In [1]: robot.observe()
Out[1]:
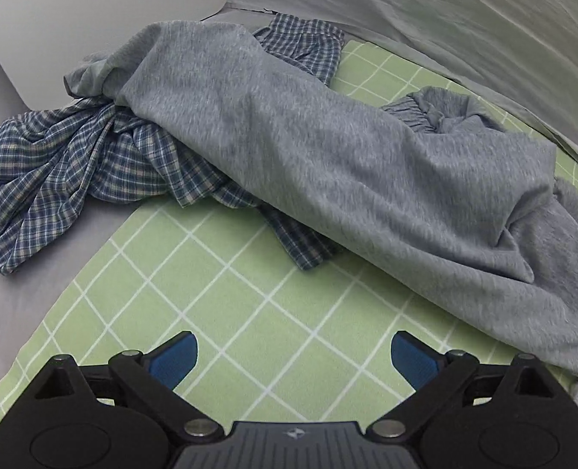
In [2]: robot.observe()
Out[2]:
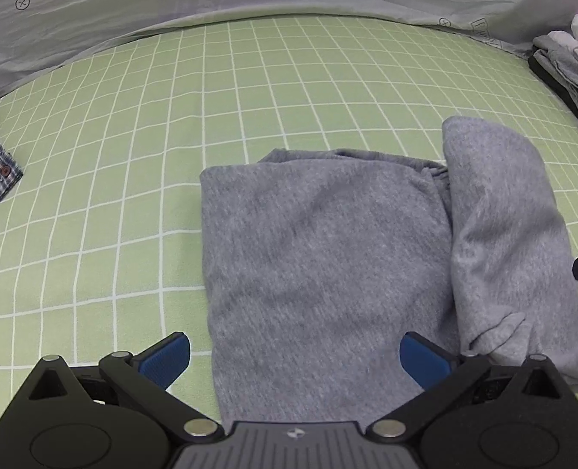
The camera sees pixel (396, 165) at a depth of 8.9 inches.
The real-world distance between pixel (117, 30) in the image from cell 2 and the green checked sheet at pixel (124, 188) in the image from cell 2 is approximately 15.0 inches.
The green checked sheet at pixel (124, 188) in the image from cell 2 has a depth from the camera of 8.6 inches.
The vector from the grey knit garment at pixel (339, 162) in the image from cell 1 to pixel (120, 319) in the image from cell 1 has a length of 7.4 inches.
